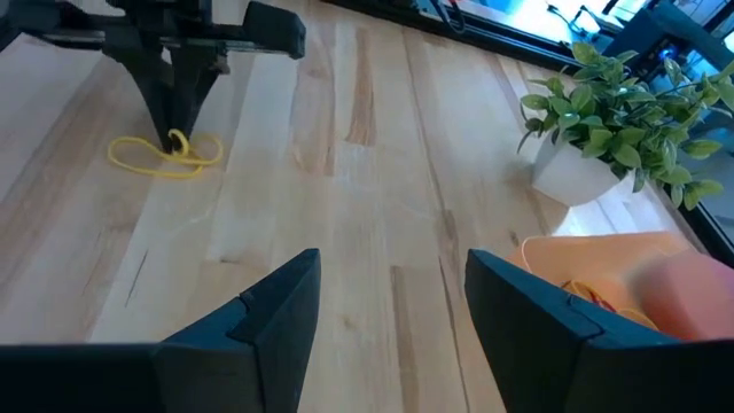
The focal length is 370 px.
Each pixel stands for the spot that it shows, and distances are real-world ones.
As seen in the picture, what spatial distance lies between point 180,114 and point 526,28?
0.601 metres

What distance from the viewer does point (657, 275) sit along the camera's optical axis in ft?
1.113

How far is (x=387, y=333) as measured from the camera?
0.823ft

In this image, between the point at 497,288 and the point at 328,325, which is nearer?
the point at 497,288

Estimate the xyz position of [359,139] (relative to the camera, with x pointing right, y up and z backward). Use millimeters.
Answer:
(-5, 63, -362)

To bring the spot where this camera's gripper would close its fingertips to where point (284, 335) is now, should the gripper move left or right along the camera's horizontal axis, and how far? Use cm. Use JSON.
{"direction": "left", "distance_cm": 2.6}

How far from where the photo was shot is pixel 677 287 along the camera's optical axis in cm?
32.7

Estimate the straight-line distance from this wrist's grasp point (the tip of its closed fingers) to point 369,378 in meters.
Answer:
0.149

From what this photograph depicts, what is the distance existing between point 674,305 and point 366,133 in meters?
0.315

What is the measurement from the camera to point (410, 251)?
29.8cm

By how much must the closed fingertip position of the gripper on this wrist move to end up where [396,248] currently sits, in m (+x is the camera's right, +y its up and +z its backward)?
(0.014, -0.016, -0.188)

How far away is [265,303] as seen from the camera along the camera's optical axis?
7.1 cm

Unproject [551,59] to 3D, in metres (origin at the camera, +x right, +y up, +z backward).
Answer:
(0.304, 0.237, -0.607)

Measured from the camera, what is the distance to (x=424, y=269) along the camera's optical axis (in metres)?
0.292

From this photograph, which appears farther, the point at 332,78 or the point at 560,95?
the point at 332,78

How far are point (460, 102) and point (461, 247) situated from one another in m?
0.222

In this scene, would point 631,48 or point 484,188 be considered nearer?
point 484,188

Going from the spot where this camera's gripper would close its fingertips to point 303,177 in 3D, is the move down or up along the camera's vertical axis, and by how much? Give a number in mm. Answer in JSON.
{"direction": "up", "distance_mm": 41}

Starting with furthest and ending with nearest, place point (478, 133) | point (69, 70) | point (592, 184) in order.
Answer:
point (478, 133)
point (592, 184)
point (69, 70)

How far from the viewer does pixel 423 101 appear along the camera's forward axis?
44.1 centimetres

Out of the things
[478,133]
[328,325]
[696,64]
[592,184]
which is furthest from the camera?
[696,64]

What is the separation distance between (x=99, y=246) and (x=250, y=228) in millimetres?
91

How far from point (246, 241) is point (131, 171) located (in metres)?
0.097

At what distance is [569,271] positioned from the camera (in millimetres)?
315

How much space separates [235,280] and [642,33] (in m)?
3.661

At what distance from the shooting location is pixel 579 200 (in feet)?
1.265

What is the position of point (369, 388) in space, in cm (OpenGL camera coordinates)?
(0.3, -11.1, -22.6)
